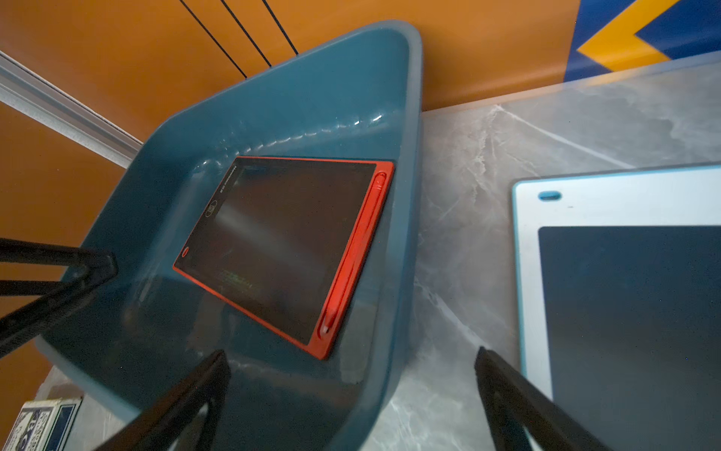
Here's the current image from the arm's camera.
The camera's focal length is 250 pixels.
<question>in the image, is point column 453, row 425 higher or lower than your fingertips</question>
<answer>Lower.</answer>
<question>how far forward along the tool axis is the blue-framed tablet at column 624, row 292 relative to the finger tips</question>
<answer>2.9 centimetres.</answer>
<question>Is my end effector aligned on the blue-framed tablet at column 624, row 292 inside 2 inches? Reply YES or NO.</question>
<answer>NO.</answer>
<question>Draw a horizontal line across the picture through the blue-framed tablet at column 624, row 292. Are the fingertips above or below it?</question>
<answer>Below.</answer>
